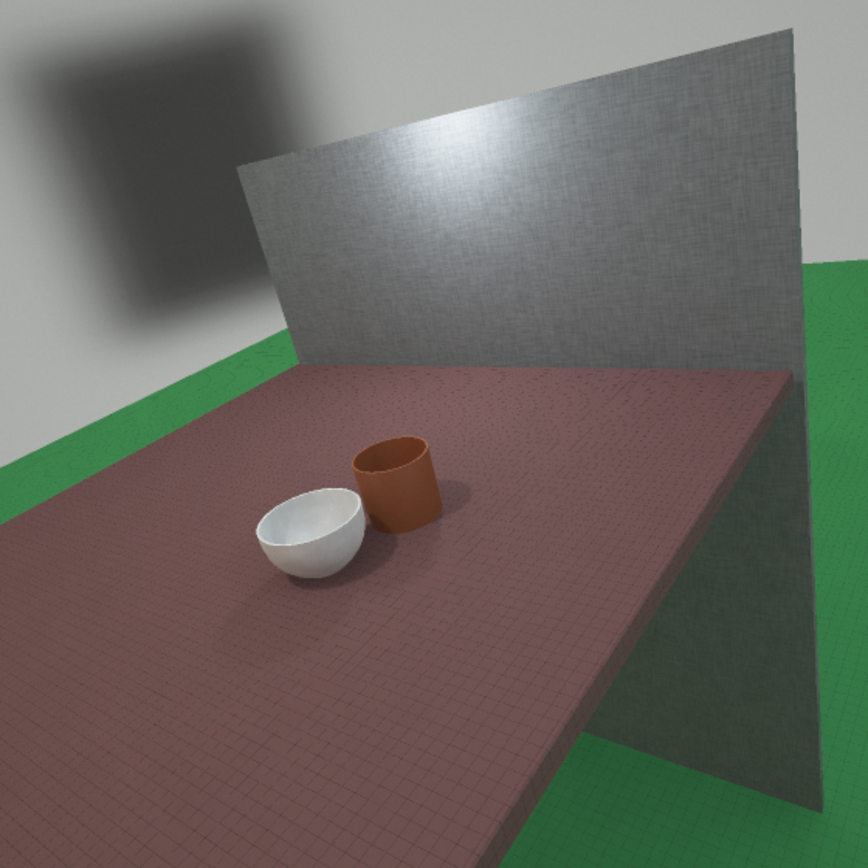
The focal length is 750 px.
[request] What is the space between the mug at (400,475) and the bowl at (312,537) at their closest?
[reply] 17 millimetres
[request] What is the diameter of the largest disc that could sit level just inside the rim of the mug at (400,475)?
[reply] 95 millimetres
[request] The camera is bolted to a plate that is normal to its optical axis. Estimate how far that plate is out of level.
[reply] 67 degrees
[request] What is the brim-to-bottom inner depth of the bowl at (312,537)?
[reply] 63 millimetres
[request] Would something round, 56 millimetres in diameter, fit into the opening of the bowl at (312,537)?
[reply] yes
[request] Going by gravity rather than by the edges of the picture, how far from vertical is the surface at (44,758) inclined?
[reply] 90 degrees
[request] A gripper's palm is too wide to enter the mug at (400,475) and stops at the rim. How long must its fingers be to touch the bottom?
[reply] 85 millimetres
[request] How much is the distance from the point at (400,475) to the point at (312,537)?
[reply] 145 millimetres
